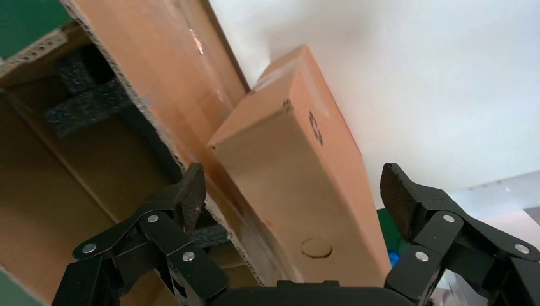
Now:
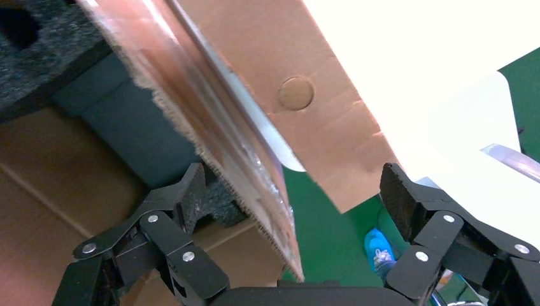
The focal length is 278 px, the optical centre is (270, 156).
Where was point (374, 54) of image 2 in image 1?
[411, 134]
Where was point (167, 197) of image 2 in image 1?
on the gripper
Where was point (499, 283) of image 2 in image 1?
on the gripper
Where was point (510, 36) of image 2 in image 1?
out of view
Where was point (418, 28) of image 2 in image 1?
[464, 118]
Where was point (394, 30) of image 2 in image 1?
[437, 116]
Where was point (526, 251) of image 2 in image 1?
on the gripper
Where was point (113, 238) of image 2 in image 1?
on the gripper
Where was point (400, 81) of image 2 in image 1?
[433, 162]
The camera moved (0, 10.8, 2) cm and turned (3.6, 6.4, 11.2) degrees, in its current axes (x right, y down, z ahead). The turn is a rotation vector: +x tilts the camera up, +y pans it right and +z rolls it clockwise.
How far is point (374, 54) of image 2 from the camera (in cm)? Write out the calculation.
Match in image 1: (411, 134)
Lens distortion: small
With the camera's turn undone = (411, 134) rotated by (-3.6, -6.4, -11.2) degrees = (369, 129)
Shift in y = 129 - 54 = 75 px
Pixels from centre = 129 - 156 = -27 px
Depth = (focal length × move down - pixels from centre × move ahead) / shift = (278 × 10.8 - (-27) × 2) / 75 = (3002.4 - (-54)) / 75 = 3056.4 / 75 = 40.8 cm
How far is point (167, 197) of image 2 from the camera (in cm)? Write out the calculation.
Match in image 1: it moves with the camera, so can't triangulate
Depth ≈ 12.1 cm
